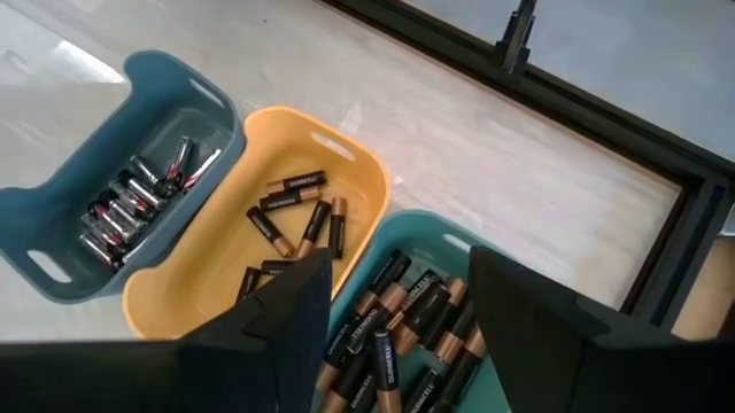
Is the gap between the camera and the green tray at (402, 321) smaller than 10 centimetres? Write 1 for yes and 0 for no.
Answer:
0
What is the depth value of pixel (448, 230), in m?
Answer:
~0.212 metres
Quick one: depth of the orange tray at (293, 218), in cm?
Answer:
~26.7 centimetres
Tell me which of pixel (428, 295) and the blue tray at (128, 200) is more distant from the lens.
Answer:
the blue tray at (128, 200)
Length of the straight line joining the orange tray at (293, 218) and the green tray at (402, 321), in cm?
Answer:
~10.4 centimetres
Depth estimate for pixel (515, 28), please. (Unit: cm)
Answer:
~26.3 centimetres
